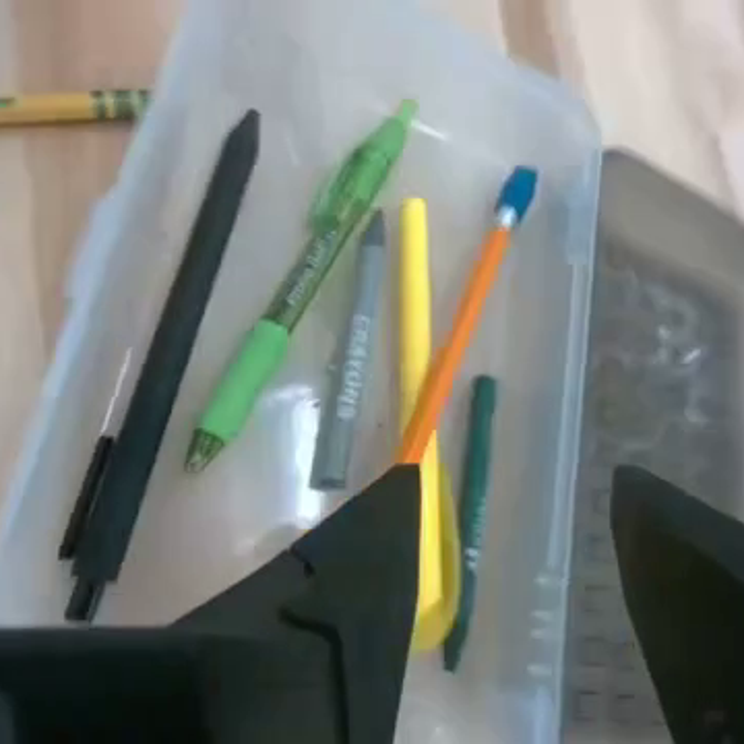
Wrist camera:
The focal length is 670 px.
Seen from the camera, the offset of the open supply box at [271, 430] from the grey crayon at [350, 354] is 0.020 meters left, 0.022 meters down and 0.013 meters back.
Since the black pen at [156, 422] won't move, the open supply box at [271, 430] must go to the left in the image to meet it.
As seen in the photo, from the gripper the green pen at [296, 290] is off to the left.
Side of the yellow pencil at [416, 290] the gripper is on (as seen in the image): right
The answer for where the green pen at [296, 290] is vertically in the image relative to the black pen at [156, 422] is up.
